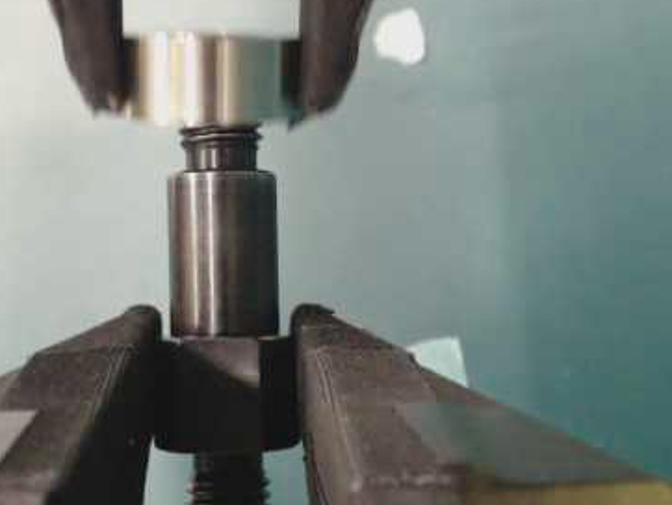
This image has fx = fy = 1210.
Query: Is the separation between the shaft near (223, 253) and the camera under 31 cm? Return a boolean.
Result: True
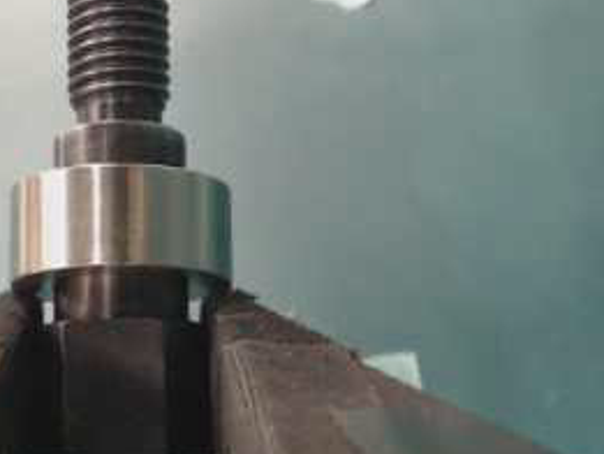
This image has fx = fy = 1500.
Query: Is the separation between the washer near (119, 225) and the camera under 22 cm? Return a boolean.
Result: True
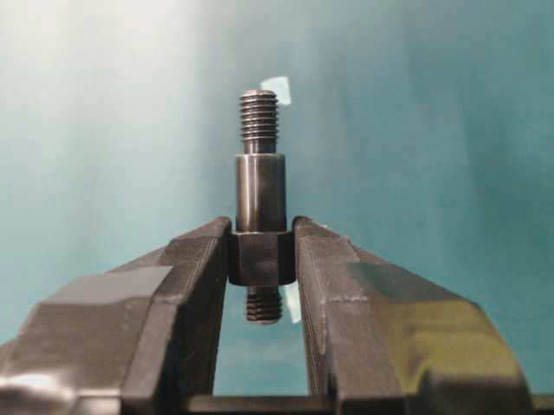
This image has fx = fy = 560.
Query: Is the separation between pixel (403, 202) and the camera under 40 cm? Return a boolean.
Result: True
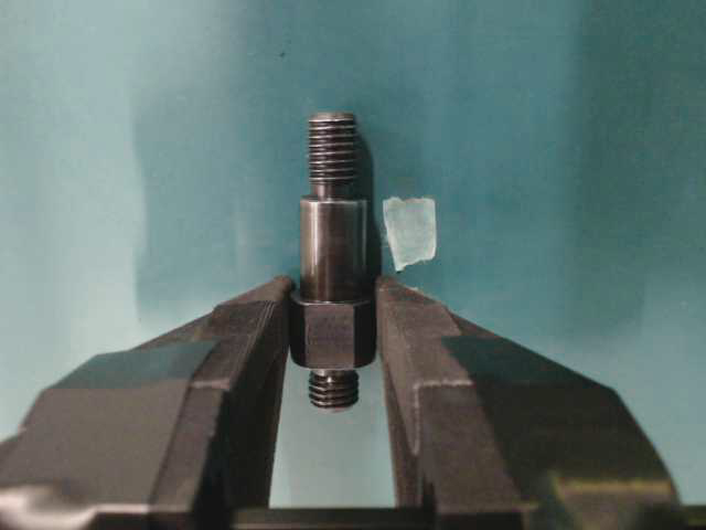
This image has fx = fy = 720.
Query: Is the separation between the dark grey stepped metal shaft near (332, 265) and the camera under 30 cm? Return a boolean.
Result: True
